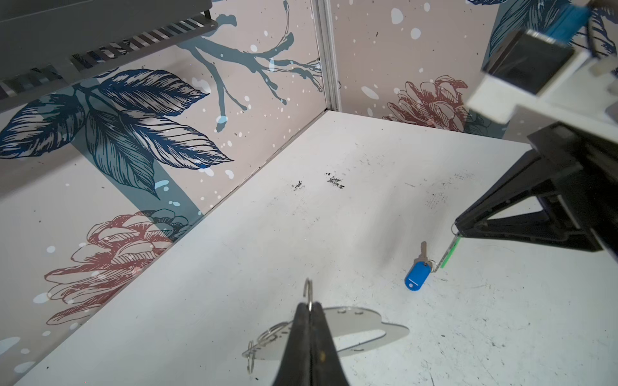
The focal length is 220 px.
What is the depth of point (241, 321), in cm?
34.2
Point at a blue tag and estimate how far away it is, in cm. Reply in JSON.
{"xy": [421, 270], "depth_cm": 33.4}
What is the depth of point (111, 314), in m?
0.397
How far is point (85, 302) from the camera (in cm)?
42.4
